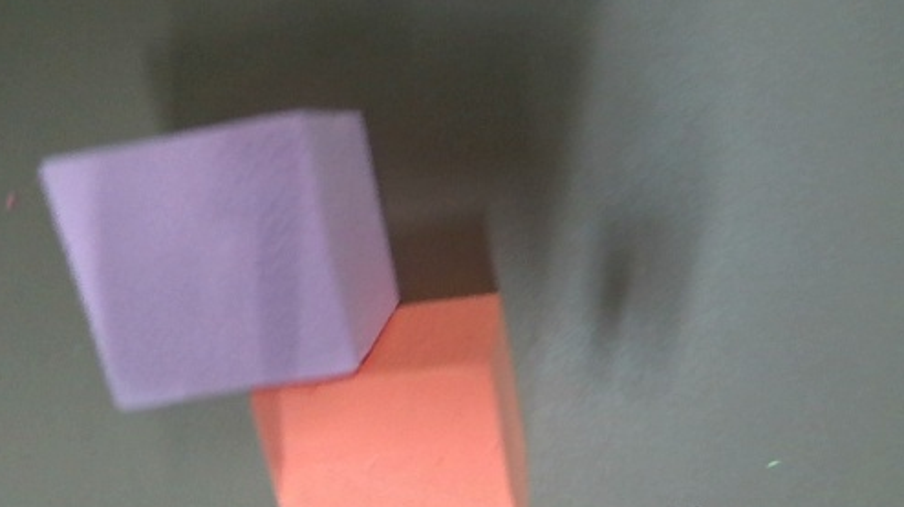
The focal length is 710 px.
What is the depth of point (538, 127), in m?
0.205
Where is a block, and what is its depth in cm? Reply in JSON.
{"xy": [226, 246], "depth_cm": 15.3}
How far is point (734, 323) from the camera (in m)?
0.217
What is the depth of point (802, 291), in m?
0.214
